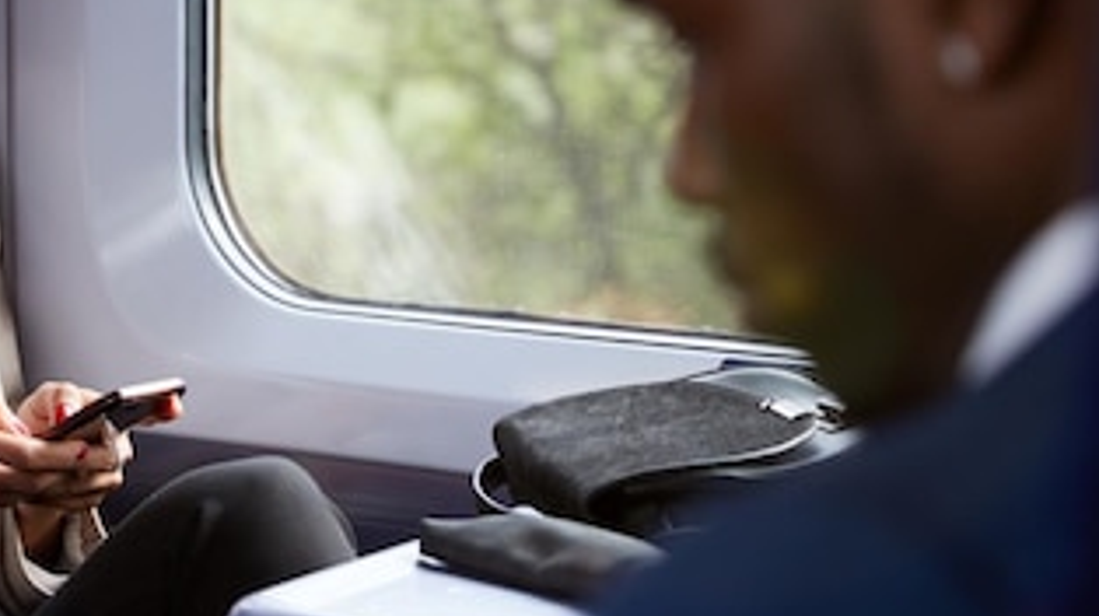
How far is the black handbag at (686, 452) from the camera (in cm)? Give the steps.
Endpoints: (474, 487), (845, 423)
Physical span ≈ 28.4 cm
Span in pixels = sqrt((845 - 474)^2 + (487 - 423)^2) = 376 px
Focal length ≈ 2880 px
Depth = focal length * physical span / span in pixels = 2880 * 28.4 / 376 = 217.5 cm
